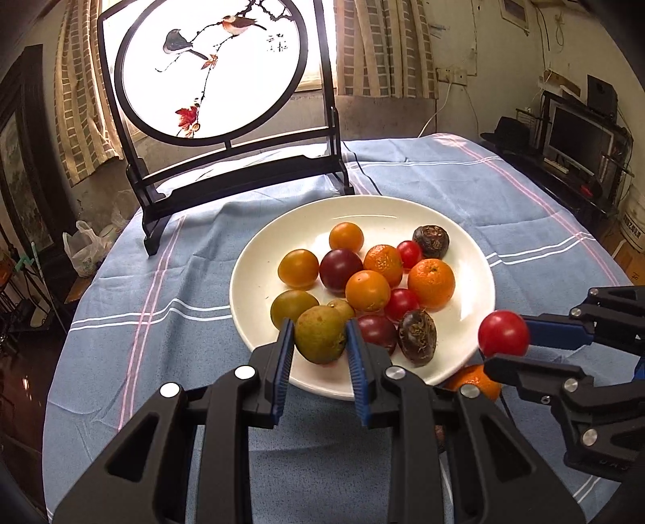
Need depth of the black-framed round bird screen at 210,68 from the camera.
around 9.8 inches
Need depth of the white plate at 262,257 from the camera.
around 10.6 inches
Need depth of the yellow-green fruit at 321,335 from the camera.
around 4.2 inches
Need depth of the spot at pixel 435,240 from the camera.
around 9.6 inches
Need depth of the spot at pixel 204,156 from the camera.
around 13.3 inches
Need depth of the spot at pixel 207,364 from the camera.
around 7.9 inches
